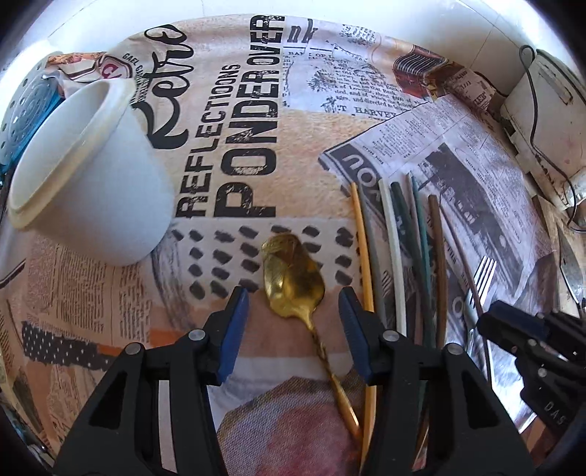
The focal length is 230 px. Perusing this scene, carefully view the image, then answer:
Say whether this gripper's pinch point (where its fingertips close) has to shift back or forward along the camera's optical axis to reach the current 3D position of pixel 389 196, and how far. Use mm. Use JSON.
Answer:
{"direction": "forward", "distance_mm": 23}

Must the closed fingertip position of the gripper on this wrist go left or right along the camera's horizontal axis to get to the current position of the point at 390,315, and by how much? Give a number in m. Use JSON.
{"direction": "right", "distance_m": 0.061}

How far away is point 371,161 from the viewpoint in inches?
6.55

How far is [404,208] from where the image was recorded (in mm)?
152

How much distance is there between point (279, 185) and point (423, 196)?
4.56 inches

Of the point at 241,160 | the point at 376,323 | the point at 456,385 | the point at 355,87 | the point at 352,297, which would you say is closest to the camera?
the point at 456,385

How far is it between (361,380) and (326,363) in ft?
0.087

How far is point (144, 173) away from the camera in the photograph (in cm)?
9.6

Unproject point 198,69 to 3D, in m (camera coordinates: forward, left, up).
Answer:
(0.207, 0.120, 0.209)

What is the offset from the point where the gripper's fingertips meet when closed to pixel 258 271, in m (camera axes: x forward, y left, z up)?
(0.001, 0.021, 0.014)

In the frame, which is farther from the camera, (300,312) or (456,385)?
(300,312)

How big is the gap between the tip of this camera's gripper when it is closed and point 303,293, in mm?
13

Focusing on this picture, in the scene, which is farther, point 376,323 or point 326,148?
point 326,148

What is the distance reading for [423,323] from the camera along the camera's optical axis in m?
0.126

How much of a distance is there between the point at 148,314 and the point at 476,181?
313mm

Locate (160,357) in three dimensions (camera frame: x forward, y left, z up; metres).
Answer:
(0.064, 0.049, -0.045)

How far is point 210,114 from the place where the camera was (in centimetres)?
17.6

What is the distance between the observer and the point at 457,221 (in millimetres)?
154

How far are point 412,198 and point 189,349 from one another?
6.82 inches

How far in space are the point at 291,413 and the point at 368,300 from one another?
84mm

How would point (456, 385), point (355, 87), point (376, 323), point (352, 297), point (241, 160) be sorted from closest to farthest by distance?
1. point (456, 385)
2. point (376, 323)
3. point (352, 297)
4. point (241, 160)
5. point (355, 87)

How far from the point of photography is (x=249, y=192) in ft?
0.490

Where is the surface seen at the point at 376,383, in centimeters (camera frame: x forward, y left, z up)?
(6.2, -2.9, -5.1)

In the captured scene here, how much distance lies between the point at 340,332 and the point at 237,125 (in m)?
0.176

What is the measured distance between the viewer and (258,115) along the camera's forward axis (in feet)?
0.582

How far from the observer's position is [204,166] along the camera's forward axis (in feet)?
0.506
